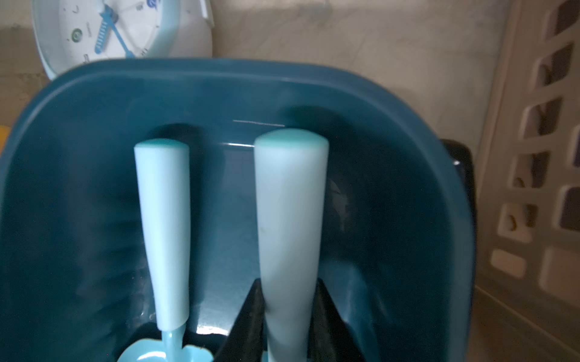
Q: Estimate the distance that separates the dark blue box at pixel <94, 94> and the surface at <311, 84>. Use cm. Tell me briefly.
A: ~8.3 centimetres
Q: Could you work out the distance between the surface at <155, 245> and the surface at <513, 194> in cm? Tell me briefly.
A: I'd say 17.7 centimetres.
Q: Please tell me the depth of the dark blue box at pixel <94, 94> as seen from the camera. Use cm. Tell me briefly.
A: Maybe 7.8 centimetres.
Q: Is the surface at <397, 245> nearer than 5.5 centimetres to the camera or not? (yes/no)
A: no
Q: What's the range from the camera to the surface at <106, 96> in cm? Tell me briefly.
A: The surface at <106, 96> sits about 8.0 centimetres away.
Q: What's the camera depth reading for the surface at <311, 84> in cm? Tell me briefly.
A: That's 6.1 centimetres.
